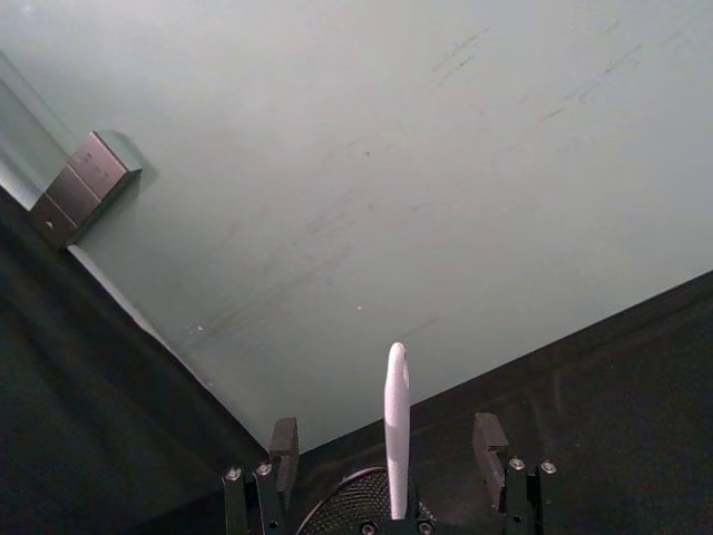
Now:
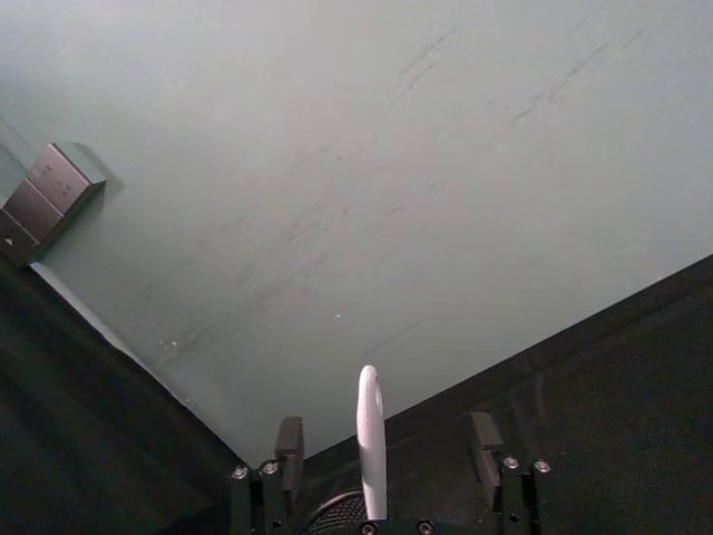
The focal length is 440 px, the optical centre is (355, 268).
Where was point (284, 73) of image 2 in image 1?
[317, 68]
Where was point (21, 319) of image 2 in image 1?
[58, 298]
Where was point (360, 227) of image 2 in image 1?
[385, 222]
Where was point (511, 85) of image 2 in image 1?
[542, 85]
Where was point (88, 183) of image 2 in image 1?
[125, 170]
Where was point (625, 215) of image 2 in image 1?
[653, 219]
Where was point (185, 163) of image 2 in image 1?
[218, 154]
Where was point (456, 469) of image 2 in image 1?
[471, 458]
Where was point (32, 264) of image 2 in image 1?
[70, 247]
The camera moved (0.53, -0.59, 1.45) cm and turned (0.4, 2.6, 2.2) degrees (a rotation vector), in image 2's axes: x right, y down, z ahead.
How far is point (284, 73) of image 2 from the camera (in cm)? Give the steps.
Match in image 1: (317, 68)
Lens distortion: small
Without the rotation = (317, 68) rotated by (-0.4, -2.6, -2.2) degrees = (289, 73)
Parallax in x = 289 − 284 = 5 px, too small to triangulate
Depth ≈ 64.4 cm
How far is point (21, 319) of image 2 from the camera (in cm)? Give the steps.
Match in image 1: (58, 298)
Lens distortion: small
Without the rotation = (58, 298) rotated by (-0.4, -2.6, -2.2) degrees = (29, 314)
Parallax in x = 29 − 21 = 8 px, too small to triangulate
Depth ≈ 80.3 cm
